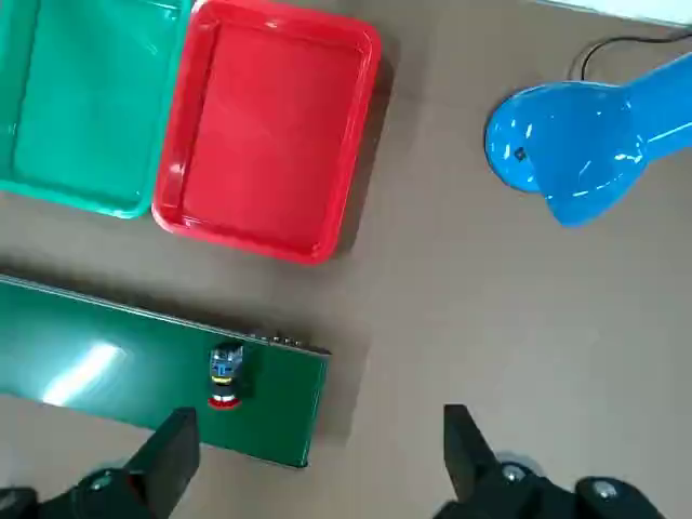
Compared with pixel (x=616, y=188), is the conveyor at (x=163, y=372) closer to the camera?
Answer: no
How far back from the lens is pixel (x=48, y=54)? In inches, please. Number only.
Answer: 23.8
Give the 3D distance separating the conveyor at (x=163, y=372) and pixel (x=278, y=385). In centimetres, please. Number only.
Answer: 15.5
